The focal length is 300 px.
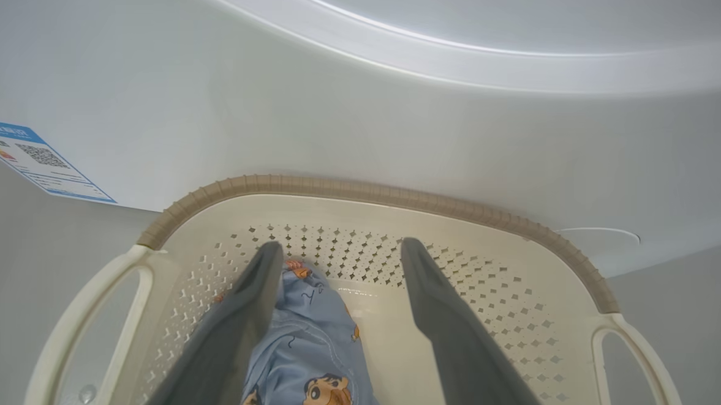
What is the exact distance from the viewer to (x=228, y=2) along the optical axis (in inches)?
3.93

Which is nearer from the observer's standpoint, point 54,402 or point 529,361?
point 54,402

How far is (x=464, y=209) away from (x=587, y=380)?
134mm

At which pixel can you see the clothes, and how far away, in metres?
[307,354], 0.215 metres

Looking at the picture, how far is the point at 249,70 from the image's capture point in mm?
123

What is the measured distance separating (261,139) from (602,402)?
257 millimetres

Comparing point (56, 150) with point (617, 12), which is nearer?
point (617, 12)

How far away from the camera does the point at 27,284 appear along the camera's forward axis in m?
0.257

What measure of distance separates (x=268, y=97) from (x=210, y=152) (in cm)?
6.6

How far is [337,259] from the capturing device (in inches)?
10.47

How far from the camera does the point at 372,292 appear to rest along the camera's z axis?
0.297m

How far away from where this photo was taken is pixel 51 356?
0.105 metres

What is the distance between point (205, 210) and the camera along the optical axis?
16.9cm

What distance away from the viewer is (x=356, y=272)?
0.286m

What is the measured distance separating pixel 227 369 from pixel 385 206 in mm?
147

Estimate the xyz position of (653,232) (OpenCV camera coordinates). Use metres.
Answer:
(0.227, 0.024, 0.232)

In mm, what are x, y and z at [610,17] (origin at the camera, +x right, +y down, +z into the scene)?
(95, -70, 109)

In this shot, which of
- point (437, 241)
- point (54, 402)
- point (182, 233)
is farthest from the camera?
point (437, 241)

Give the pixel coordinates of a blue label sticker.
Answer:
[32, 158]
